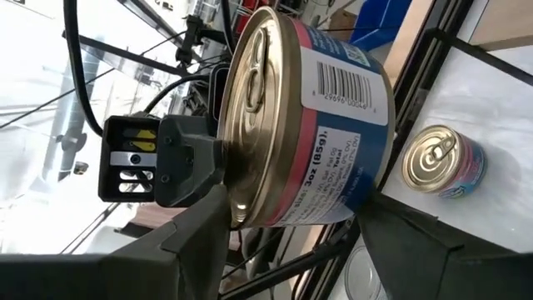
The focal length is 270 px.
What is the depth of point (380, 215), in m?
0.088
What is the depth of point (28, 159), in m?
2.965
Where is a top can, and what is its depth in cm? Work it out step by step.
Pixel: (431, 158)
Opposite edges: (417, 190), (448, 127)
Apparent size = √((448 - 417)² + (190 - 127)²) = 70 px
Physical size ≈ 8.1 cm
Depth = focal length × physical size / apparent size = 270 × 8.1 / 70 = 31.2 cm
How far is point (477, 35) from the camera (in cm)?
17.8
